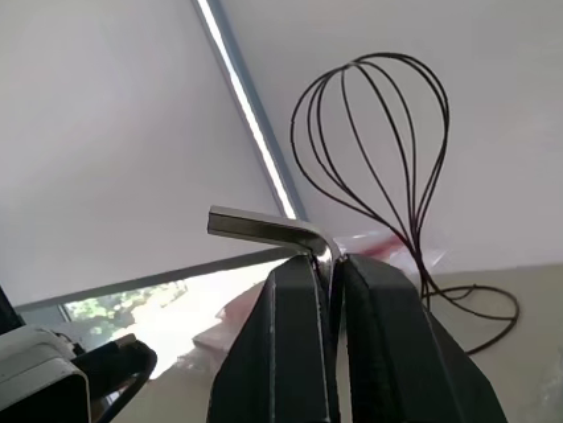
Operator: From the camera, how far is the loose hex key at (267,224)?
Robot: 0.103 meters
Operator: Nearer to camera: the surface at (276,136), or the surface at (345,286)?
Robot: the surface at (345,286)
Operator: Less than 2 meters from the camera: is that where the surface at (146,8) is? Yes or no?
Robot: yes
Operator: Give the depth of the surface at (243,29) relative to the camera.
Robot: 0.845 meters
Operator: What's the z-distance of the surface at (389,370) from the camera?
Robot: 0.065 meters
Operator: For this image, is the camera closer to the surface at (484,320) or not, when compared with the surface at (214,90)? Yes or no?
Robot: yes
